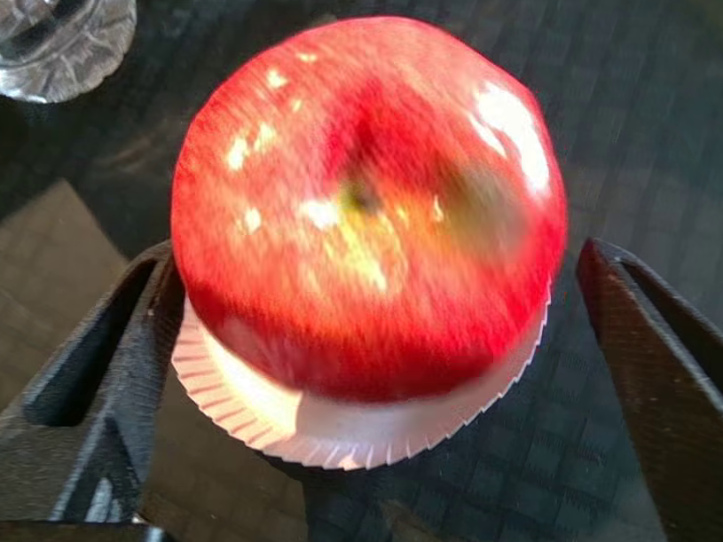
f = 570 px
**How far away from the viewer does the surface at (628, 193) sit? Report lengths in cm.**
It's roughly 15.0 cm from the lens.

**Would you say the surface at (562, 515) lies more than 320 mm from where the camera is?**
no

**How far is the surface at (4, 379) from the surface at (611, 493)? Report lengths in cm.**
Roughly 17.5 cm.

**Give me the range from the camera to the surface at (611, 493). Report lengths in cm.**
Depth: 13.5 cm.

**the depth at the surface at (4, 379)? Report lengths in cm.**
That's 17.3 cm.

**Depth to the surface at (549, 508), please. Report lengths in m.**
That's 0.136 m.

